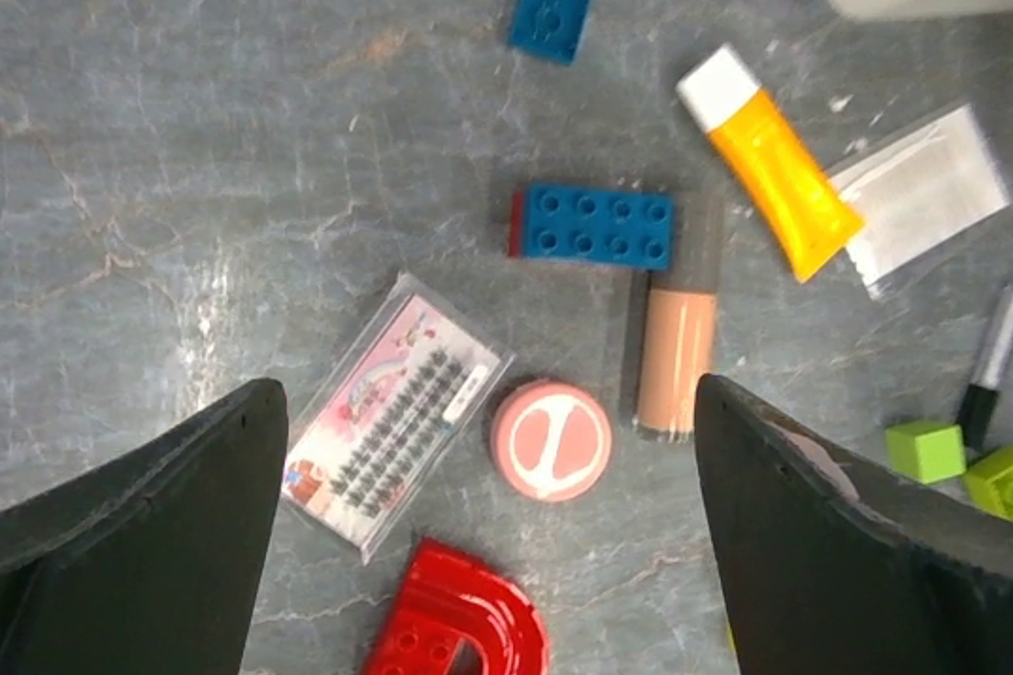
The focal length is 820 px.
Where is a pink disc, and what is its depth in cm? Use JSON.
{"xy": [553, 430], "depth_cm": 37.2}
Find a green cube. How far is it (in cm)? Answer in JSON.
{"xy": [927, 442], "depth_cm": 40.2}
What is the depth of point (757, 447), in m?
0.113
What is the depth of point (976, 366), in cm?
43.2
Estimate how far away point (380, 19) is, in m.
0.369
